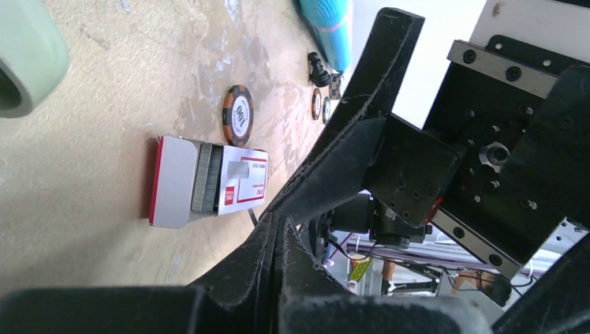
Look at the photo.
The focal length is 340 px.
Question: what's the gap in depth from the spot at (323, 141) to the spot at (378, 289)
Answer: 1304 mm

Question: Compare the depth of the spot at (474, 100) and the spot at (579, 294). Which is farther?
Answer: the spot at (474, 100)

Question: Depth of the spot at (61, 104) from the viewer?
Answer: 102 mm

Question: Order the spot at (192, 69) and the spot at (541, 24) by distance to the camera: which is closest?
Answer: the spot at (541, 24)

